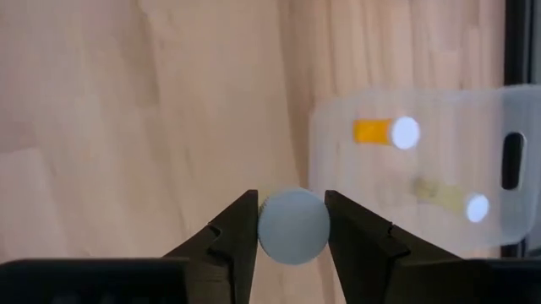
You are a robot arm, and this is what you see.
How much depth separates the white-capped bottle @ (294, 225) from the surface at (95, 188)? about 0.128 metres
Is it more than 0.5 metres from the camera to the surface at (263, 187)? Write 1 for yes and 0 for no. 0
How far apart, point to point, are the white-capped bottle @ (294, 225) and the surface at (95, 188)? about 0.197 metres
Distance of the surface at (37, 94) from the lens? about 0.203 metres
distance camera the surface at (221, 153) about 0.246 metres
